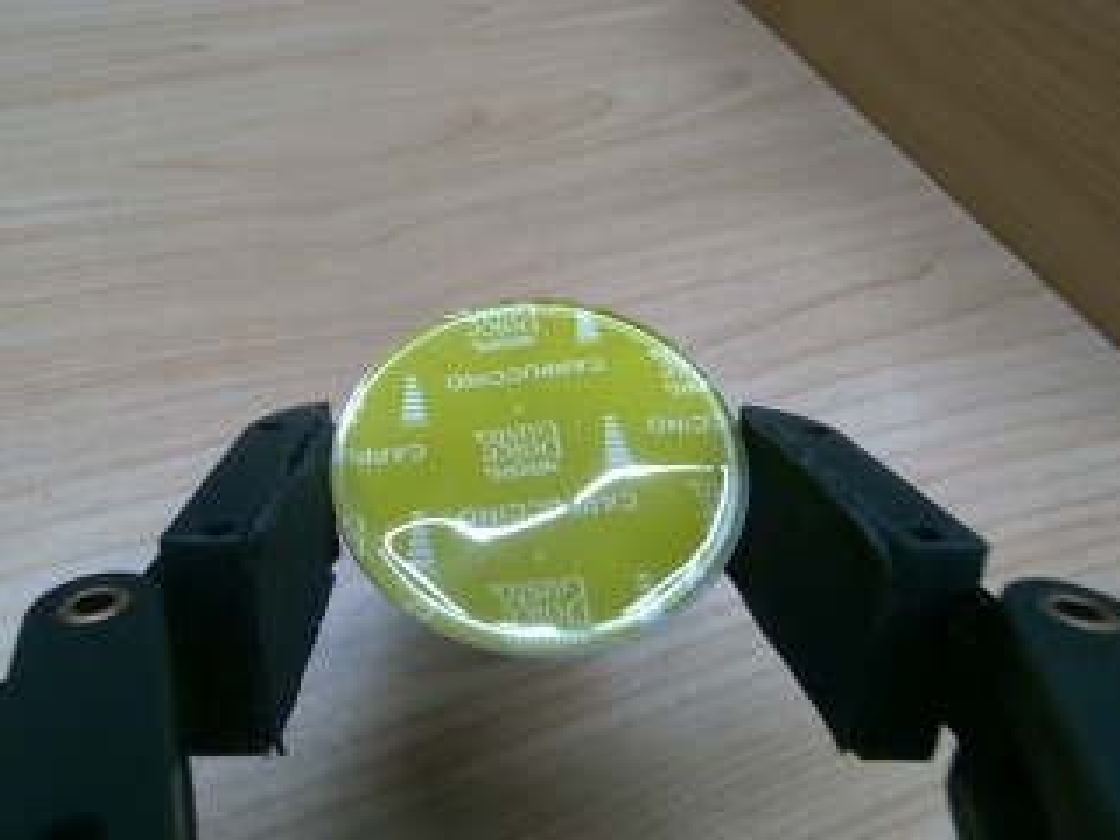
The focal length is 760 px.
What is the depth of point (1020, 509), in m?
0.155
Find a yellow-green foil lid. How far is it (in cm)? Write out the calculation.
Location: (537, 477)
Edge pixels: (334, 477), (743, 477)
Size in the image = 743 - 334 = 409 px
True size ≈ 4.6 cm
Depth = focal length × true size / size in the image = 760 × 4.6 / 409 = 8.5 cm
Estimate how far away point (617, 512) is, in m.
0.082
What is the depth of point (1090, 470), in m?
0.162
